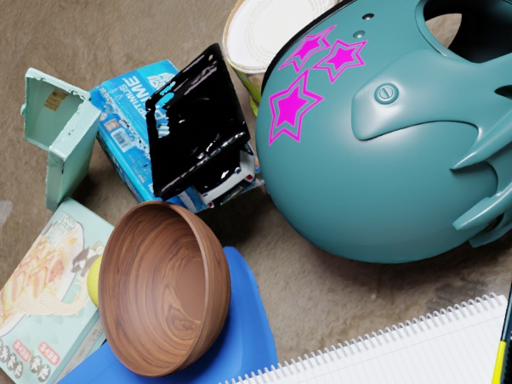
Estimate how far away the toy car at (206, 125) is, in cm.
68.8
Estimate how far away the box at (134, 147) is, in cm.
80.4
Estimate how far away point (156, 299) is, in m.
0.634
